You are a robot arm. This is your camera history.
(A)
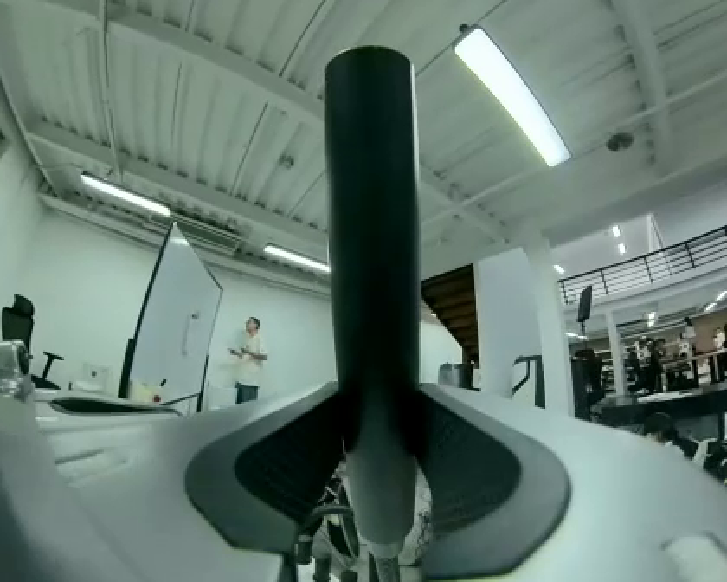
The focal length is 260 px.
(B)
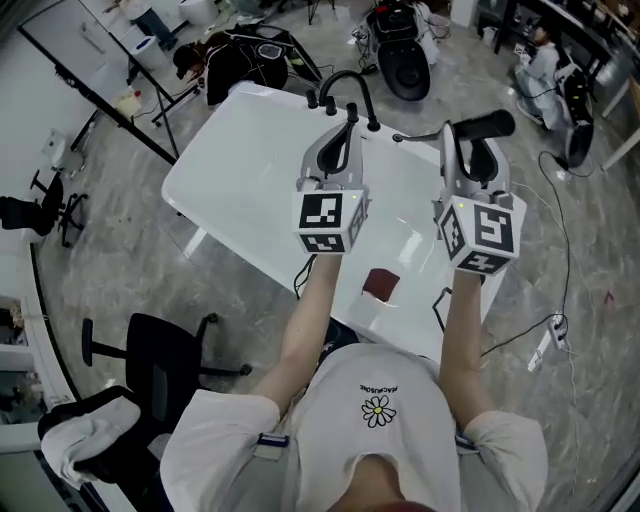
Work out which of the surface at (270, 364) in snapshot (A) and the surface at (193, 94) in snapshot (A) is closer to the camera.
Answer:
surface at (193, 94) in snapshot (A)
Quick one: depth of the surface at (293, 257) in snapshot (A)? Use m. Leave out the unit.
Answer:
3.34
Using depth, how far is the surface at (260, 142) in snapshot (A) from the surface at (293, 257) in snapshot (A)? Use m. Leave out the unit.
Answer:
1.58
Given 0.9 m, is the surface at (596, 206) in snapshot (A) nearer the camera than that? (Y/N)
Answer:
N
